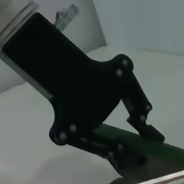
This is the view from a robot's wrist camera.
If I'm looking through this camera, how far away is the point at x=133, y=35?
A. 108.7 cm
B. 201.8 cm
A. 108.7 cm

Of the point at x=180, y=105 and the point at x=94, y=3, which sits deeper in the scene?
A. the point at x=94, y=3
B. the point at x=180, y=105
A. the point at x=94, y=3

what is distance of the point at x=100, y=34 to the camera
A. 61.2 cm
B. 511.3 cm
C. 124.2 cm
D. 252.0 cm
C. 124.2 cm

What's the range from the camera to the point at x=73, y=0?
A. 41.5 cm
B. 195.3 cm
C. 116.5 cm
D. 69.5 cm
C. 116.5 cm

